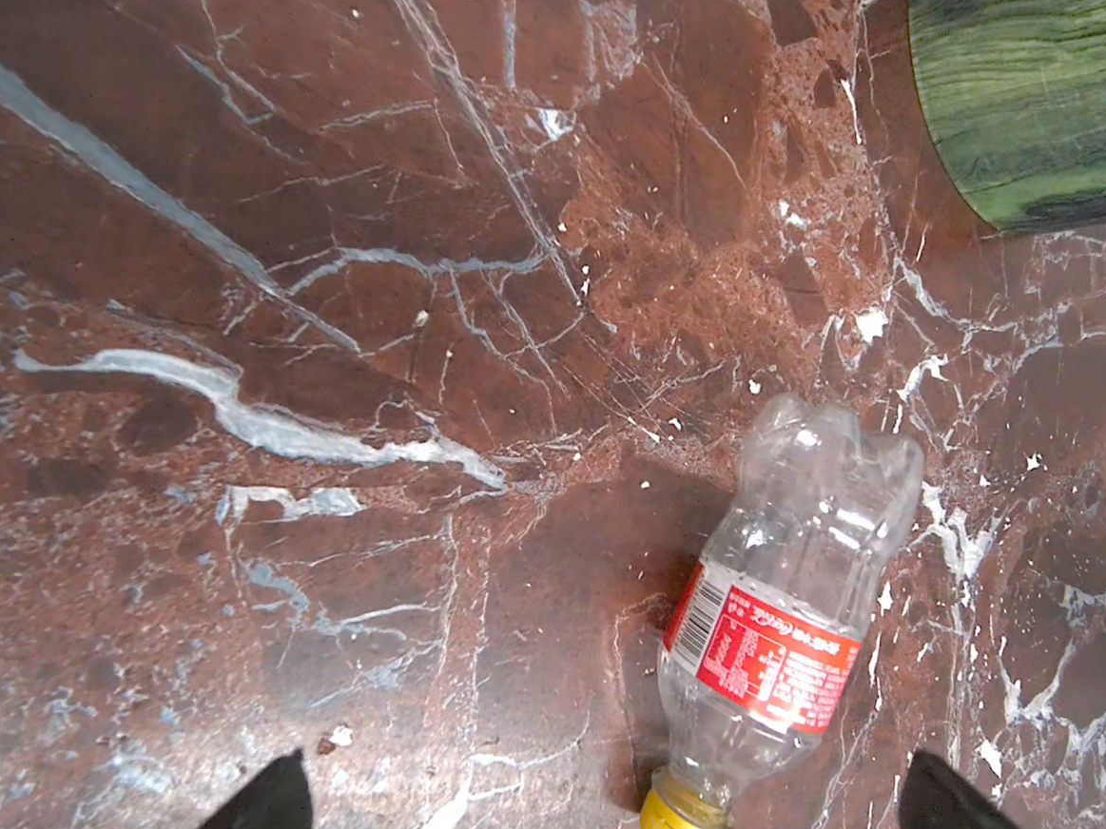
estimated width of the red label near 769,659 ... 0.031 m
the red label near 769,659 longest visible dimension ... 0.058 m
